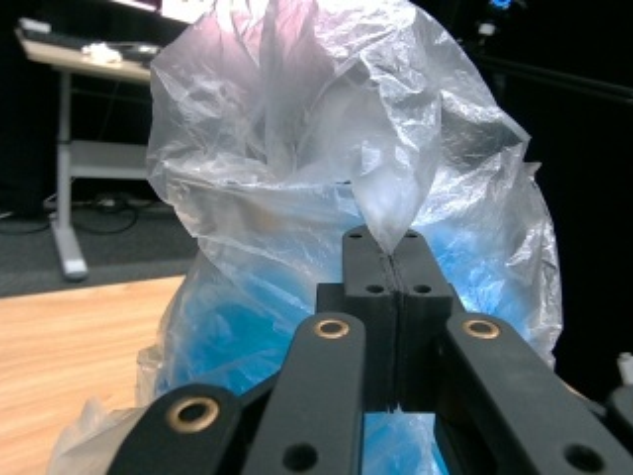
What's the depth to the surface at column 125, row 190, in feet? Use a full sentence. The surface at column 125, row 190 is at a depth of 7.0 ft.
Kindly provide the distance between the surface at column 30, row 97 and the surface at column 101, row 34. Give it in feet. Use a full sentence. Measured point to point, the surface at column 30, row 97 and the surface at column 101, row 34 are 1.2 ft apart.
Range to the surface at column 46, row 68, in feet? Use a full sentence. The depth of the surface at column 46, row 68 is 5.2 ft.
